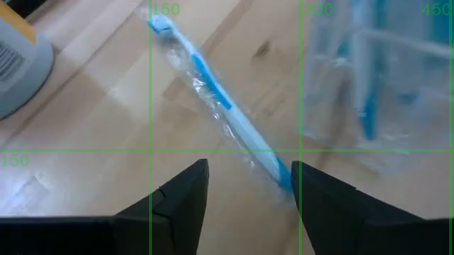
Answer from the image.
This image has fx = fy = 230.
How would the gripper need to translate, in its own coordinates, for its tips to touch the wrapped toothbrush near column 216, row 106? Left 1.9 cm, up 1.7 cm, forward 5.7 cm.
